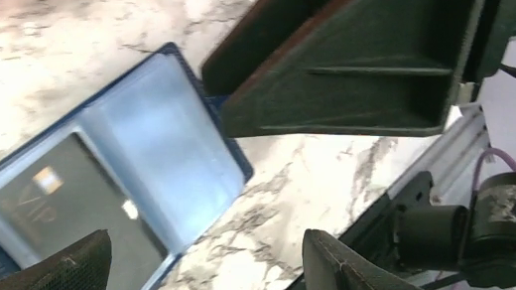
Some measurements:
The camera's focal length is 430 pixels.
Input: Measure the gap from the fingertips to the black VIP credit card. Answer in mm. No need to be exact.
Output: 91
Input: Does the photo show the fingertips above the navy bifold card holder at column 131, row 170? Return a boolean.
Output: False
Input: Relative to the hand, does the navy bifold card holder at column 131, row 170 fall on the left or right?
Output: left
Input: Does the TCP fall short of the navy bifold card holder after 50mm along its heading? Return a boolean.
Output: True
